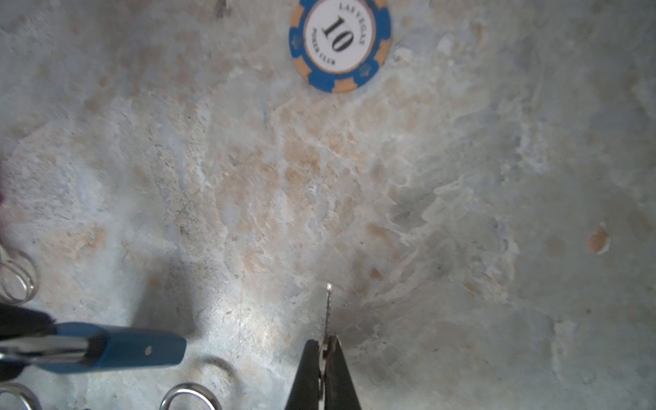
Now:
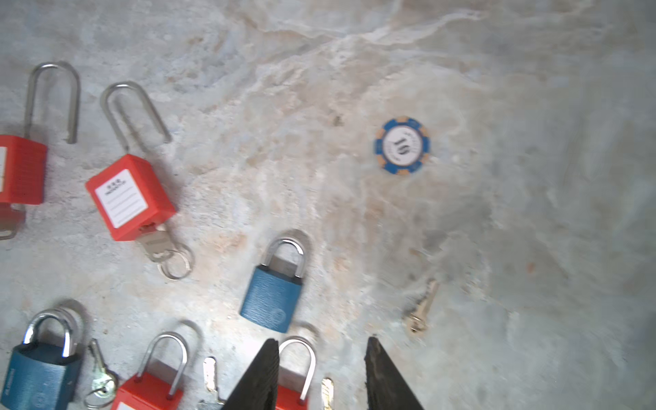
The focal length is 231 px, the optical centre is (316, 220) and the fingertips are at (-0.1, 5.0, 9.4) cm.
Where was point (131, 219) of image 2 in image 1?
out of view
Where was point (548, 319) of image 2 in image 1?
[631, 330]
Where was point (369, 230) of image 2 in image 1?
[295, 200]
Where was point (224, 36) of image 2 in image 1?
out of view
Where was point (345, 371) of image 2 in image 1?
out of view
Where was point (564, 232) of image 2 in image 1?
out of view
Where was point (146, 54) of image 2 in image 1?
out of view
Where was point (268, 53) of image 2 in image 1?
out of view
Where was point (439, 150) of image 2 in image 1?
[411, 34]
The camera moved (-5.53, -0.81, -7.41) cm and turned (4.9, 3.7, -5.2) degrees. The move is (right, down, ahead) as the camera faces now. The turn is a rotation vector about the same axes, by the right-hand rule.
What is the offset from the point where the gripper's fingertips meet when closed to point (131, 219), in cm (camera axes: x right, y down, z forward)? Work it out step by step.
Same point in image 1: out of view, so can't triangulate
Depth ~ 16.0 cm
Right of the camera = (x - centre x) * depth / focal length = (131 - 316) * 16.0 / 231 = -12.8 cm
Down from the camera = (y - centre y) * depth / focal length = (219 - 220) * 16.0 / 231 = -0.1 cm
Offset = (right, down, depth) - fingertips = (-12.8, -0.1, 16.0) - (-0.1, 5.0, 9.4) = (-12.7, -5.1, 6.6) cm
Would closing now pinch that exact spot? no
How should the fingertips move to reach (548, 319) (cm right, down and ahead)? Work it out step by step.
Same point in image 1: (631, 330)
Lens distortion: small
With the camera's turn undone = (631, 330) rotated by (-4.9, -3.7, 5.2) degrees = (594, 372)
Disparity in y = 372 - 319 = 53 px
Pixels from centre = 372 - 220 = 152 px
Depth = (focal length * move down - pixels from centre * move ahead) / disparity = (231 * (-0.81) - 152 * (-7.41)) / 53 = (-187.11 - (-1126.32)) / 53 = 939.21 / 53 = 17.7 cm
Right of the camera ~ 17.9 cm
Down from the camera ~ 7.1 cm
Offset = (right, down, depth) - fingertips = (17.9, 7.1, 17.7) - (-0.1, 5.0, 9.4) = (18.0, 2.1, 8.3) cm
Would closing now pinch that exact spot? no
